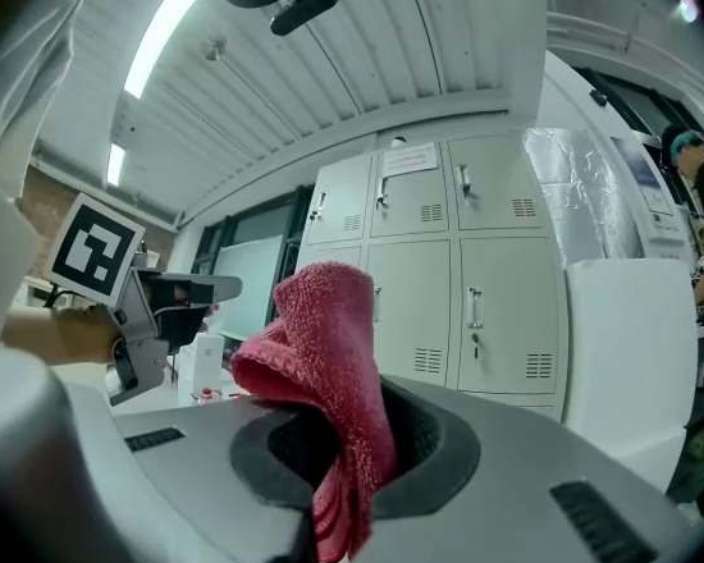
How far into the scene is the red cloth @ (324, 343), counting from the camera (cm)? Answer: 6.2 cm
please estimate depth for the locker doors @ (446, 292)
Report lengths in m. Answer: 0.476 m
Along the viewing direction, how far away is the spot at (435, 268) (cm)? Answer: 50.6 cm
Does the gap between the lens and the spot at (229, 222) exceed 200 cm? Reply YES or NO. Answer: YES
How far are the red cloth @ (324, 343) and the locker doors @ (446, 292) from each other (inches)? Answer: 19.2 in
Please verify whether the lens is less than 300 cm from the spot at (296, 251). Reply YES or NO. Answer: YES
